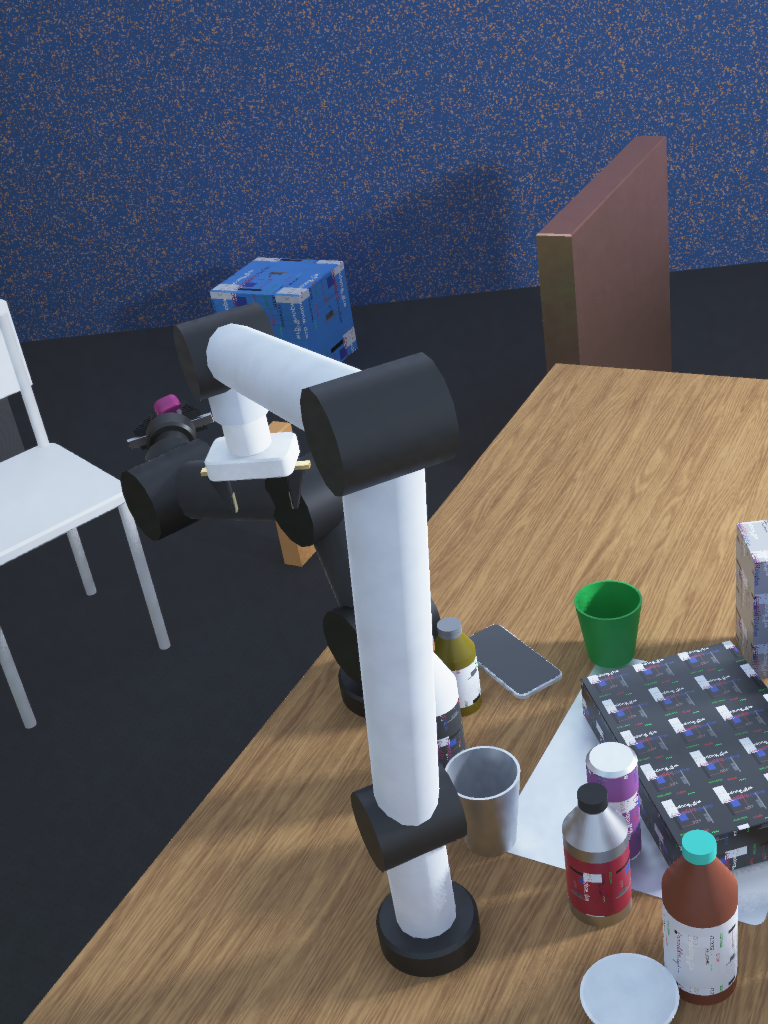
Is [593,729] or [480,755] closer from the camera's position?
[480,755]

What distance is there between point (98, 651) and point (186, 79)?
234.5cm

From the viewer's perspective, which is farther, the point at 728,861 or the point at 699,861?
the point at 728,861

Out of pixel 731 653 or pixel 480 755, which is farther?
pixel 731 653

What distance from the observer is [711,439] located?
2075 mm

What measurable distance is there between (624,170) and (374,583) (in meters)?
2.645

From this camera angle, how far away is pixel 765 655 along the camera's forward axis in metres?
1.530

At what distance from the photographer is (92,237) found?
4809 mm

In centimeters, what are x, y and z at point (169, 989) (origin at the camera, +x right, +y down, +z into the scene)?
(-22.2, 49.4, 127.3)

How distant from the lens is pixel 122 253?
483.6 cm

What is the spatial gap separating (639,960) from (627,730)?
0.950ft

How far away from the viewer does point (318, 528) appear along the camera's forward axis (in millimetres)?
1494

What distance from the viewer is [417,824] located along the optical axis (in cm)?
115.1

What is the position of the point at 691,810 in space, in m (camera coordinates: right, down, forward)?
(0.325, 0.315, 1.301)

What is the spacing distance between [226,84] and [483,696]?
11.339ft

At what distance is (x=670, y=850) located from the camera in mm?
1294

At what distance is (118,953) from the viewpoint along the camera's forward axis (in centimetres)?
132.2
